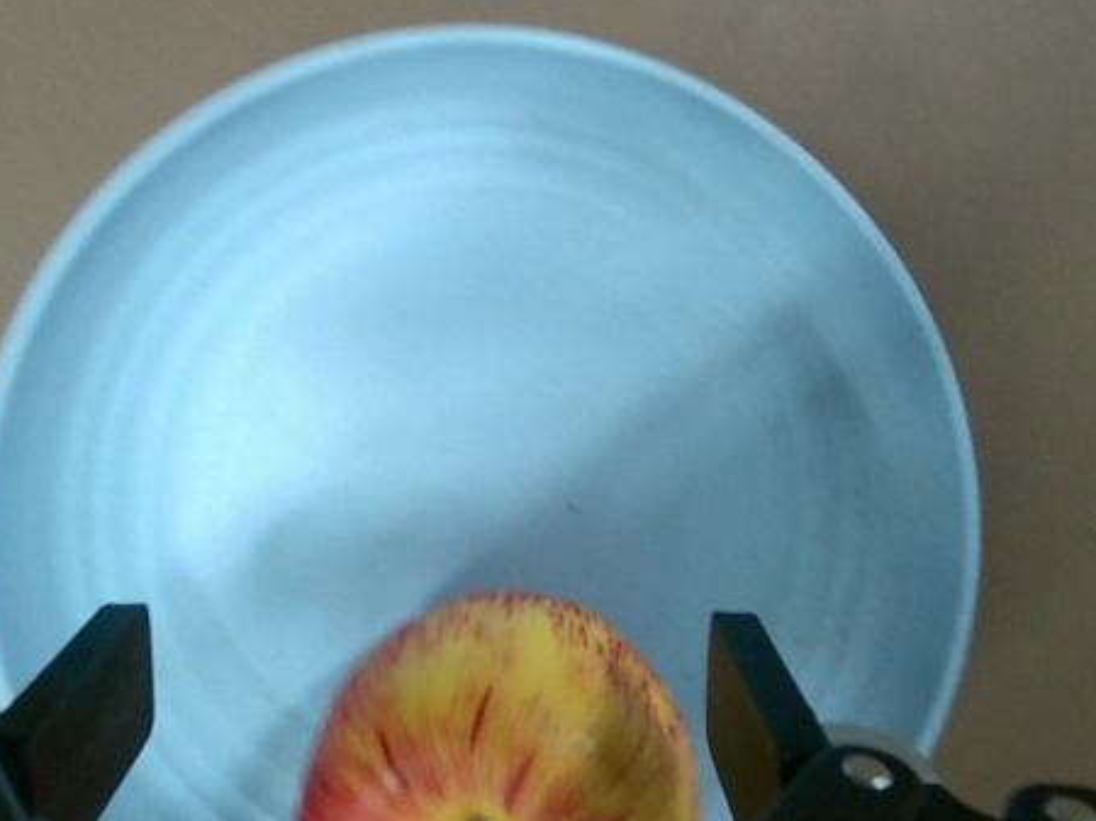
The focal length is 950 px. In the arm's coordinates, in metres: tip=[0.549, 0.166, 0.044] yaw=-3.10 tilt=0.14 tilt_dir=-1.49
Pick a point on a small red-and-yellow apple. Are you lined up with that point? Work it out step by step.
Small red-and-yellow apple: pixel (502, 744)
Where the gripper would land: (433, 667)
Gap right in the picture ~ 0.013 m
Gap up in the picture ~ -0.009 m
Picture right, in the arm's axes = (cos(yaw), sin(yaw)) = (cos(-3.10), sin(-3.10)) = (-0.999, -0.042)
Picture up, in the arm's axes = (-sin(yaw), cos(yaw)) = (0.042, -0.999)
Move = gap right * picture right + gap up * picture up = 0.013 * (-0.999, -0.042) + (-0.009) * (0.042, -0.999) = (-0.013, 0.008) m
Goal = tip + move = (0.549, 0.166) + (-0.013, 0.008) = (0.536, 0.174) m
Length of the move = sqrt((-0.013)**2 + 0.008**2) = 0.015 m
Lined up (within 0.02 m)? 0.015 < 0.02, so yes
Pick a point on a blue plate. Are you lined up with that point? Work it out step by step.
Blue plate: pixel (454, 310)
Where the gripper would land: (433, 667)
Gap right in the picture ~ 0.004 m
Gap up in the picture ~ 0.064 m
Picture right, in the arm's axes = (cos(yaw), sin(yaw)) = (cos(-3.10), sin(-3.10)) = (-0.999, -0.042)
Picture up, in the arm's axes = (-sin(yaw), cos(yaw)) = (0.042, -0.999)
Move = gap right * picture right + gap up * picture up = 0.004 * (-0.999, -0.042) + 0.064 * (0.042, -0.999) = (-0.001, -0.064) m
Goal = tip + move = (0.549, 0.166) + (-0.001, -0.064) = (0.548, 0.102) m
Length of the move = sqrt((-0.001)**2 + (-0.064)**2) = 0.064 m
Lined up (within 0.02 m)? 0.064 >= 0.02, so no
